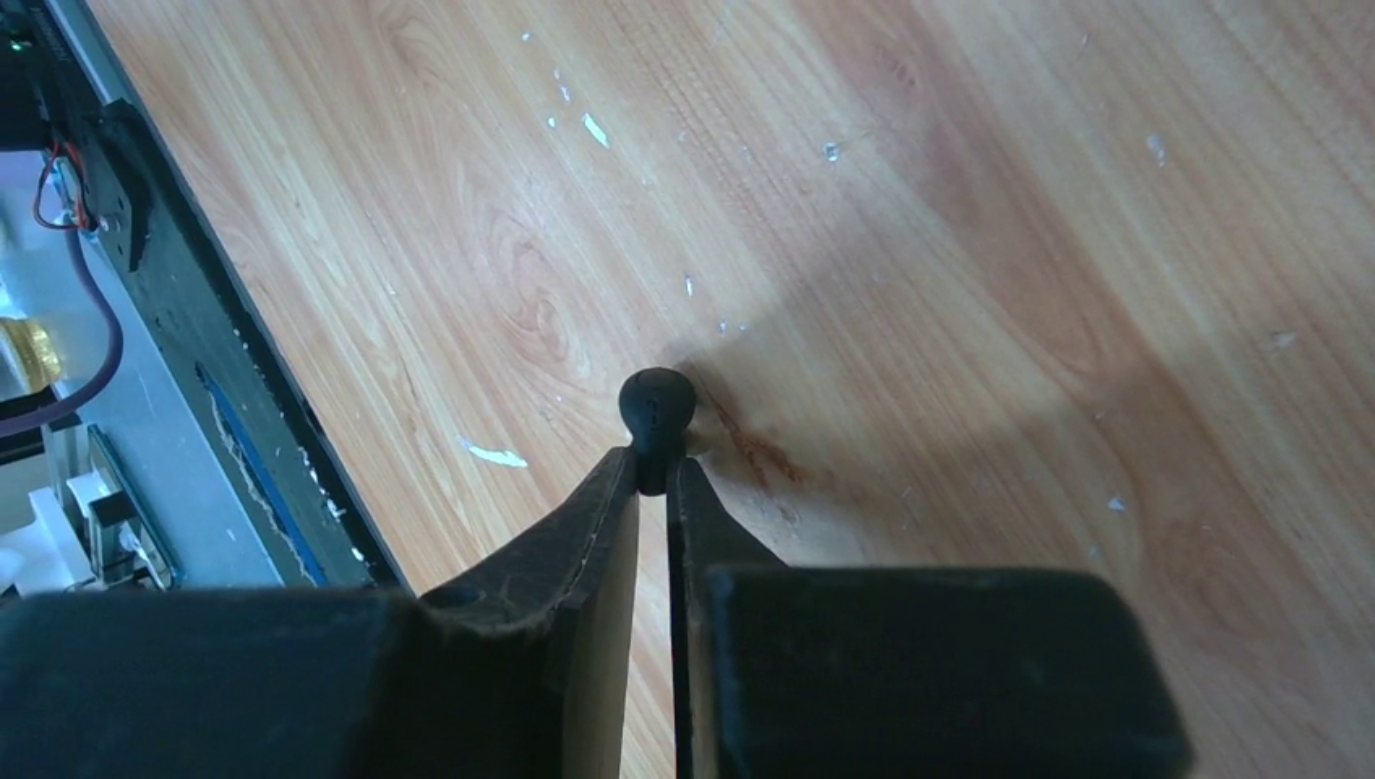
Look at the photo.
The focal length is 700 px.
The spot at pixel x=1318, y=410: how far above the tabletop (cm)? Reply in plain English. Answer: Its height is 0.0 centimetres.
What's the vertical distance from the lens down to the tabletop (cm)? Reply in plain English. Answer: The camera is at 10.8 centimetres.
